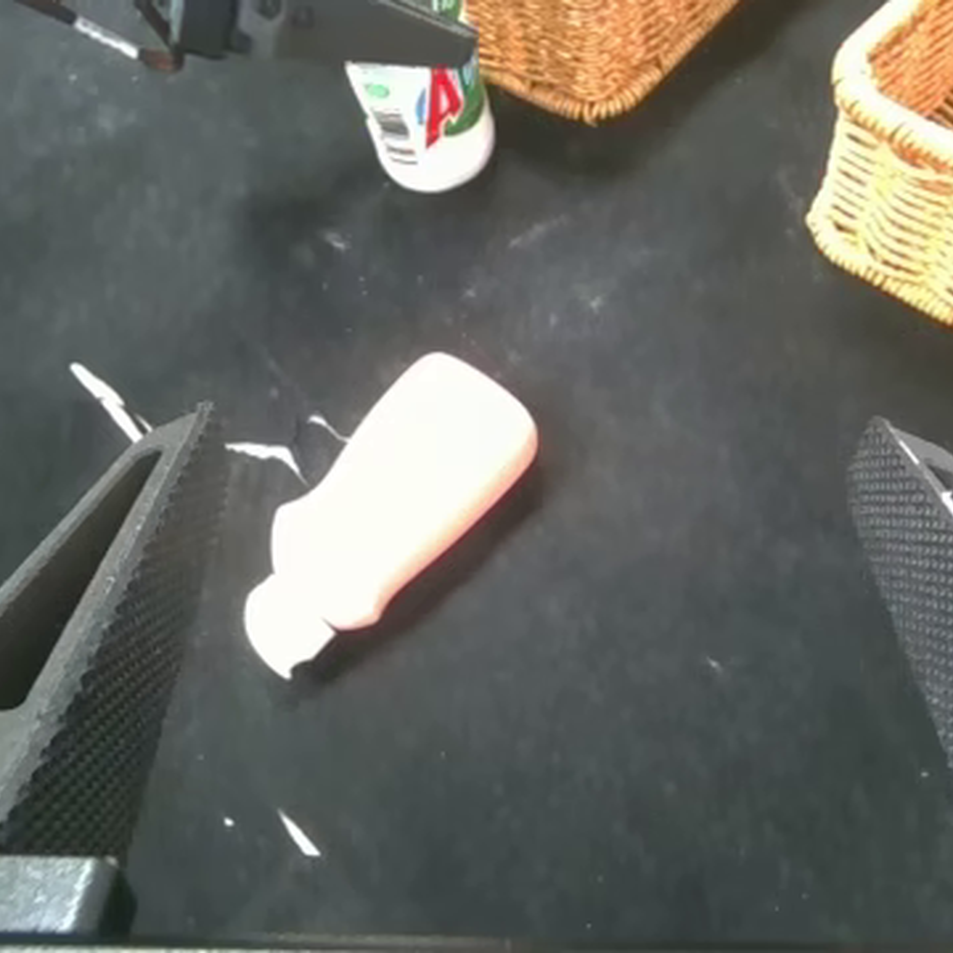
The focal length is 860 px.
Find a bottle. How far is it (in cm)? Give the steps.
Location: (440, 451)
Endpoints: (250, 637), (501, 386)
Size in the image = sqrt((501 - 250)^2 + (637 - 386)^2) = 355 px
Physical size: about 11.6 cm
Depth = focal length * physical size / size in the image = 860 * 11.6 / 355 = 28.1 cm
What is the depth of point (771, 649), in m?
0.258
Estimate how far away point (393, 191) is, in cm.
37.6
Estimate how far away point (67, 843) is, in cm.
7.8
